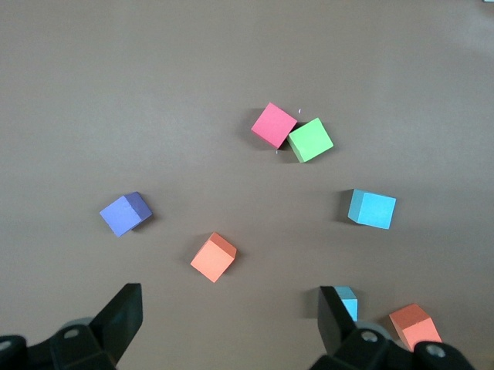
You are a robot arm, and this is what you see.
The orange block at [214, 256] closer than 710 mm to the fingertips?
Yes.

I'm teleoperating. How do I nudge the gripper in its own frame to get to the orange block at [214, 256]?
55 mm to the left, 101 mm down, 394 mm forward.

